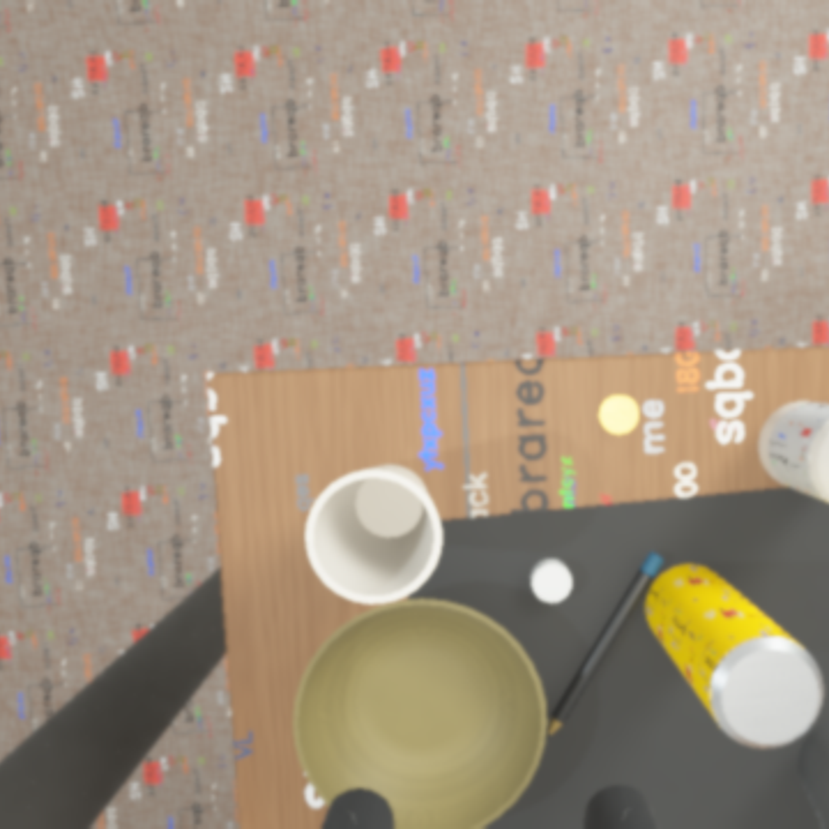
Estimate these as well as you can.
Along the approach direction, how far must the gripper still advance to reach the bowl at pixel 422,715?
0.348 m.
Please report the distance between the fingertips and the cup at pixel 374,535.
0.349 m.
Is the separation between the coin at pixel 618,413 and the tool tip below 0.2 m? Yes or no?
No.
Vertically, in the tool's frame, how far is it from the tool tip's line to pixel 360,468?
0.018 m up.
